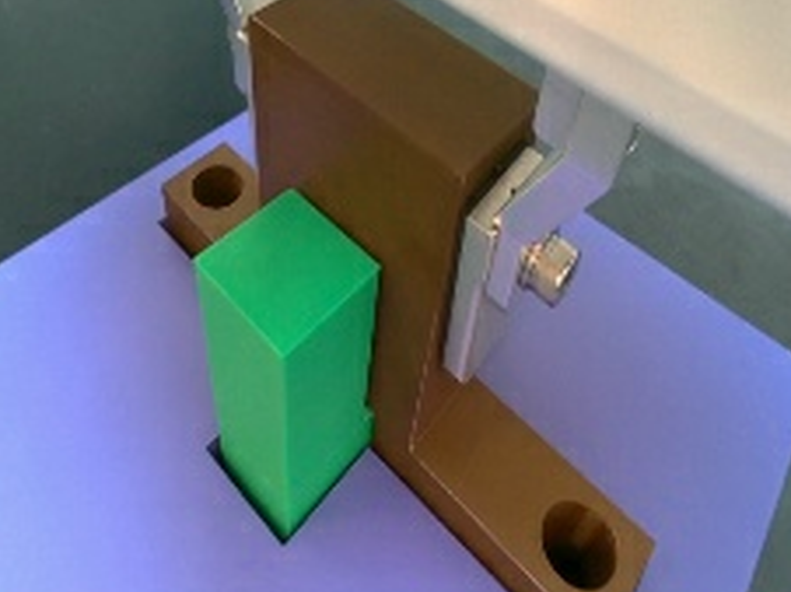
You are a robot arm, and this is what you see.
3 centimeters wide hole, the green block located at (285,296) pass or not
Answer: No.
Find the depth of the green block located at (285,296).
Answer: 117 millimeters.
